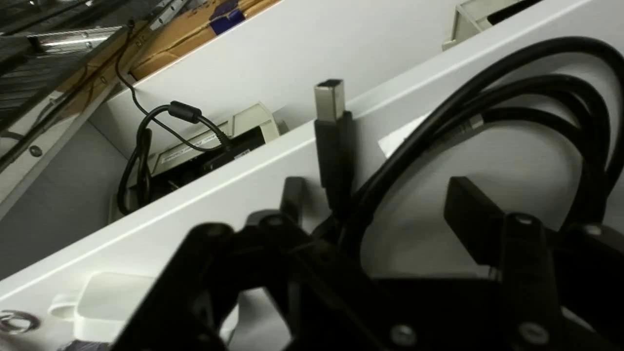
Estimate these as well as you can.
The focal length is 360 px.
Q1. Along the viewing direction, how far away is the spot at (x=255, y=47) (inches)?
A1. roughly 16.7 in

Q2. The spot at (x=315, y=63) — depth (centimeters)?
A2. roughly 44.5 cm

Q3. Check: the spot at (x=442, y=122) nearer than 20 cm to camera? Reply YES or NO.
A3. YES

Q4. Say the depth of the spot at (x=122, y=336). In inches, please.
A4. roughly 2.9 in

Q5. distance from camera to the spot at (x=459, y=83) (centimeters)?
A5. roughly 14.2 cm

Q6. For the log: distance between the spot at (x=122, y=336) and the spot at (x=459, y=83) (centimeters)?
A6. roughly 13.8 cm

